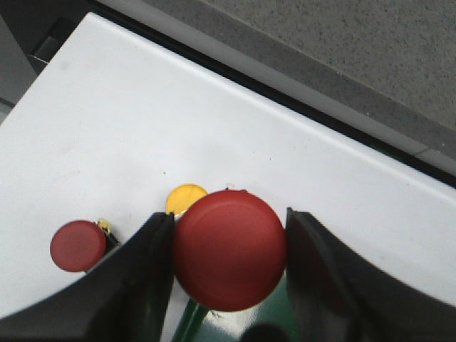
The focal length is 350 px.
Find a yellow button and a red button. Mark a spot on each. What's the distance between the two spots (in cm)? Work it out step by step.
Yellow button: pixel (181, 199), depth ≈ 28.4 cm
Red button: pixel (78, 244), depth ≈ 25.6 cm
Difference in the image plane ≈ 7.6 cm
Depth difference = 28.4 − 25.6 = 2.8 cm
Total distance = √(difference in the image plane² + depth difference²) = √(7.6² + 2.8²) = 8.1 cm
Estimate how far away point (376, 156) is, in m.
0.411
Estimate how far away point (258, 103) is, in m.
0.404
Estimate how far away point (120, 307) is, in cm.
6.8
